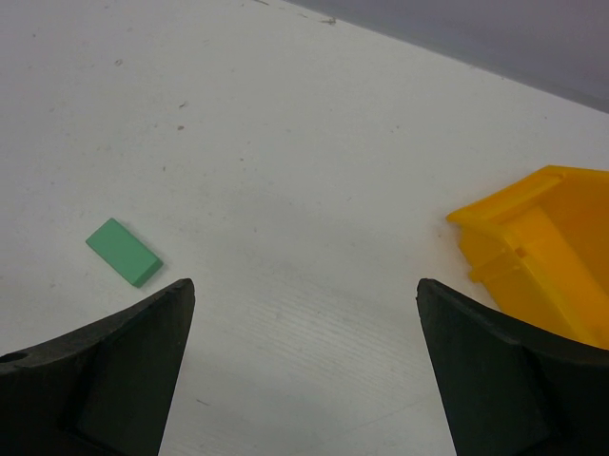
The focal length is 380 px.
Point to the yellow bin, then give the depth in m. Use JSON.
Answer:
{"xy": [538, 247], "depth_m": 0.350}

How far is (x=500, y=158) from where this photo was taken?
371 millimetres

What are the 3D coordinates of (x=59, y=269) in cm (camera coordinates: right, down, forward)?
(-21.1, 3.0, 30.9)

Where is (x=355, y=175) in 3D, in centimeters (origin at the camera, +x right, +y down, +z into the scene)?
(4.1, -5.6, 35.7)

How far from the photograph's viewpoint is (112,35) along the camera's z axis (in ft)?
1.286

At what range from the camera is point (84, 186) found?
334mm

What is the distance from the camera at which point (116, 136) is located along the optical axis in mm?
353

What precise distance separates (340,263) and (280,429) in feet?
0.457

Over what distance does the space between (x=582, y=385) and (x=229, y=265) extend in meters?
0.285

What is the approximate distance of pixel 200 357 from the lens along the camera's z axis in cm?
29.4

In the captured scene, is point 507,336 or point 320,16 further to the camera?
point 320,16

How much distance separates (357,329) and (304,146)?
178mm

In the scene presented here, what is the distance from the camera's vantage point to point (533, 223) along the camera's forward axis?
35.7 centimetres

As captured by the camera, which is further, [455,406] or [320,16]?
[320,16]

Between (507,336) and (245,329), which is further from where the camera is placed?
(245,329)

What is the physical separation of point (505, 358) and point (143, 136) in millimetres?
361

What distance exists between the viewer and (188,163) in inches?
13.76

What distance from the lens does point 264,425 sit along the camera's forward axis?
28.0cm
